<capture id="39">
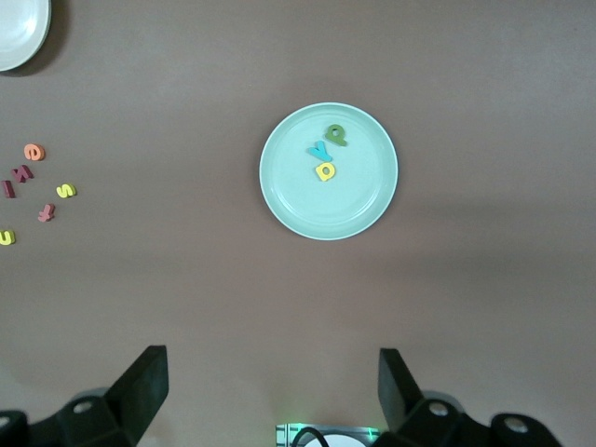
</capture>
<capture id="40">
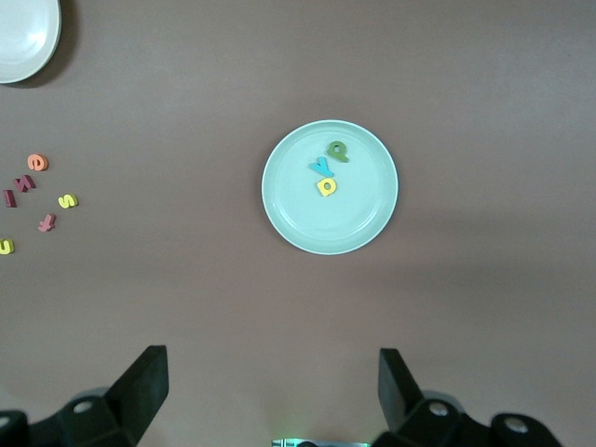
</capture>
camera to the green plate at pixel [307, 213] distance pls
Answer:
The camera is 559 mm from the green plate at pixel [307, 213].
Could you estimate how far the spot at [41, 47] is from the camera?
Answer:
About 512 mm.
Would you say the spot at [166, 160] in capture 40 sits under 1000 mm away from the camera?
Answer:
Yep.
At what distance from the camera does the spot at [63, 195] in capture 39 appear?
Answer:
Estimated at 568 mm.
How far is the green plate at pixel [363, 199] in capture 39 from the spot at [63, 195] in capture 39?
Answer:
Roughly 473 mm in a straight line.
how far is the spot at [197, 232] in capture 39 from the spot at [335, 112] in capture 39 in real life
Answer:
Roughly 284 mm in a straight line.
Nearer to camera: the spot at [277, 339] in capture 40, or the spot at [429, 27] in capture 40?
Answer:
It's the spot at [429, 27] in capture 40.
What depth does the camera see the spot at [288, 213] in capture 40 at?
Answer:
That's 558 mm.
